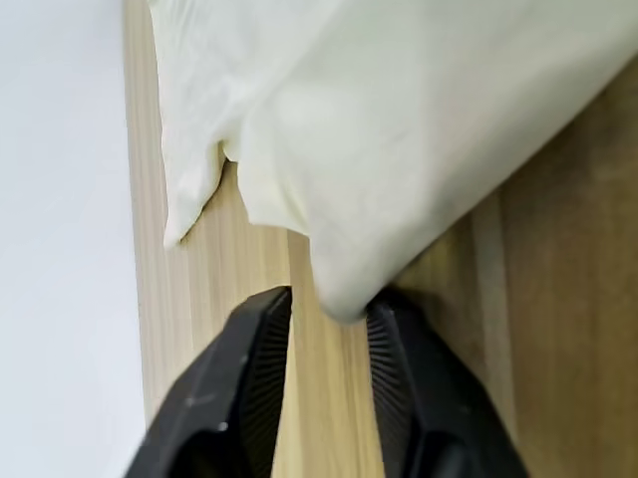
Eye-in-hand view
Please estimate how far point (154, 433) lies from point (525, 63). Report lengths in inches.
Approximately 4 in.
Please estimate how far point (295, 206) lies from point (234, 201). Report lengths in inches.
Approximately 4 in.
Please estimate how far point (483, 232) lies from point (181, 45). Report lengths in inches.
Approximately 11 in.
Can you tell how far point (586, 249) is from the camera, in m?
Approximately 0.07 m.
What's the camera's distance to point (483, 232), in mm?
Approximately 75 mm.
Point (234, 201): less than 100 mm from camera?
No.
